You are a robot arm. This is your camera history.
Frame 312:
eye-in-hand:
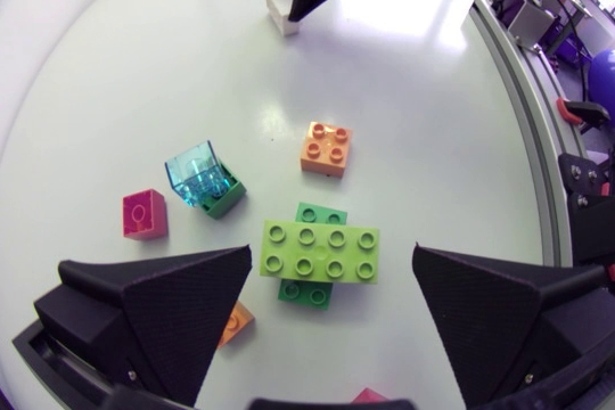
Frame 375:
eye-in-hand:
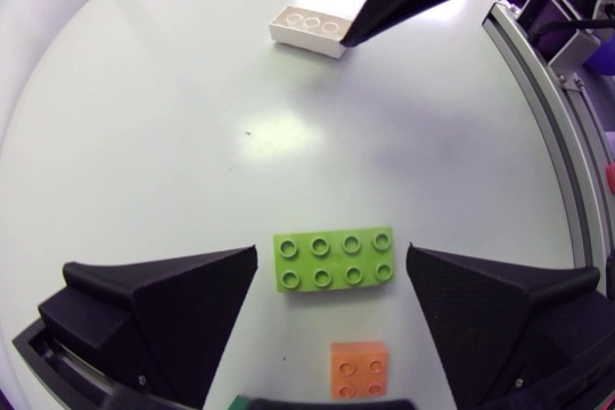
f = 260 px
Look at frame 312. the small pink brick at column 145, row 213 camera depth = 15.2 cm
